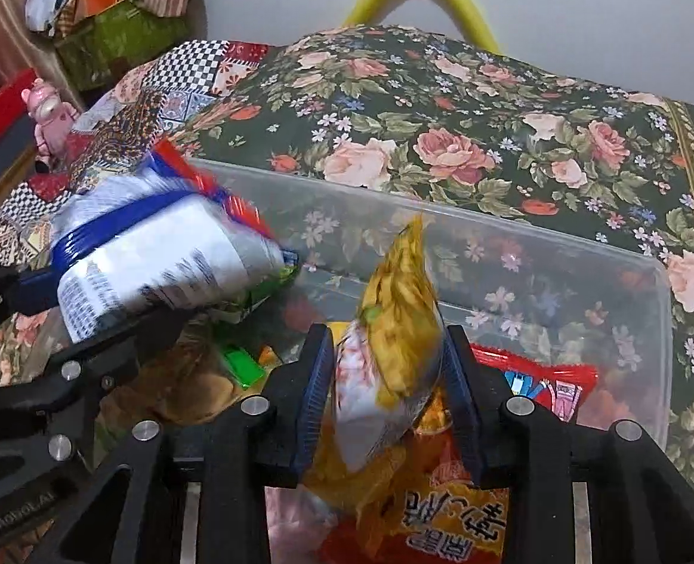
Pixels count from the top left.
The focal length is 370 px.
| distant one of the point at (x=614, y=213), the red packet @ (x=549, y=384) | point at (x=614, y=213) |
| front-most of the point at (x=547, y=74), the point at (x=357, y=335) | point at (x=357, y=335) |
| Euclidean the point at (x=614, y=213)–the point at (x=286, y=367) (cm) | 26.7 |
